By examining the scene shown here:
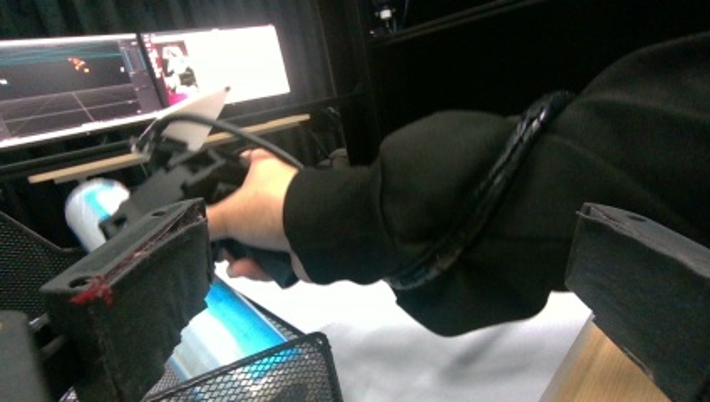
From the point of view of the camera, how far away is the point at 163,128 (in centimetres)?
26.0

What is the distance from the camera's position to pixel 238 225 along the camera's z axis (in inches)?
8.79

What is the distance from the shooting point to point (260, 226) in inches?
8.43

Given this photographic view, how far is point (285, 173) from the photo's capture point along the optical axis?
0.226 metres

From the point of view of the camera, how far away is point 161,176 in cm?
24.7

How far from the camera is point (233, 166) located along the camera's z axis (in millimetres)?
249

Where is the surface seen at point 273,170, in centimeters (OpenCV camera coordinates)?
(-5.2, -2.0, 23.0)

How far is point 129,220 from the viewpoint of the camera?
240 mm

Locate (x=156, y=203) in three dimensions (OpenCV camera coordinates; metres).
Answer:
(-0.132, 0.001, 0.240)

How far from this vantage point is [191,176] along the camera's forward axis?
0.239m

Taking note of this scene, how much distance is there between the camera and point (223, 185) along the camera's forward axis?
9.69 inches
